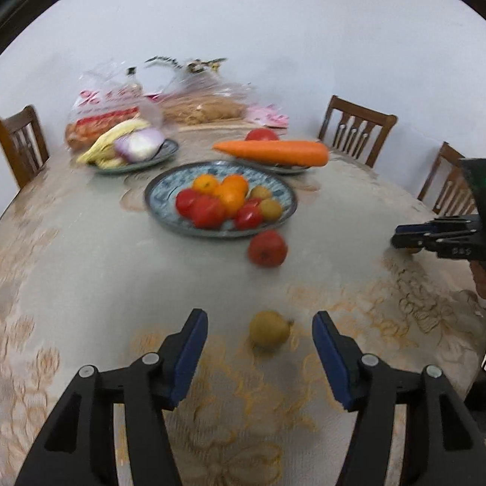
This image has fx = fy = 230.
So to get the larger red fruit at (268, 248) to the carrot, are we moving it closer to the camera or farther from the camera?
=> Farther
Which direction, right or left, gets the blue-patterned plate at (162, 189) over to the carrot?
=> Right
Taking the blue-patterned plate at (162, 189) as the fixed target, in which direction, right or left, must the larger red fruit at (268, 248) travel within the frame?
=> Left
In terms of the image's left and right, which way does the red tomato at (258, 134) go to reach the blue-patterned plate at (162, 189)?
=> Left
